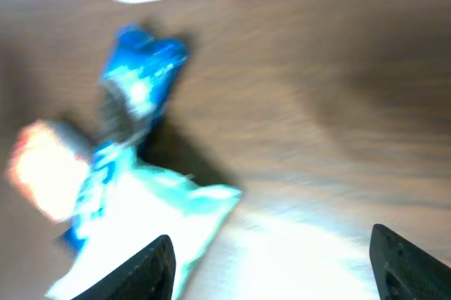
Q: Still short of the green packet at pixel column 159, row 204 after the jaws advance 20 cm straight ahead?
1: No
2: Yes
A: 1: No
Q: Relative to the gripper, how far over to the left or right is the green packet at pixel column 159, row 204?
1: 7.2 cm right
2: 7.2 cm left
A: 2: 7.2 cm left
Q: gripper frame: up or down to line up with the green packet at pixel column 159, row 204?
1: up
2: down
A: 2: down
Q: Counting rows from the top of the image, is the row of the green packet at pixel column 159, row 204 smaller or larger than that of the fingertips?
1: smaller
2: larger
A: 1: smaller
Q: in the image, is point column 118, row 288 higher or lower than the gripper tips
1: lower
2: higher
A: 1: lower
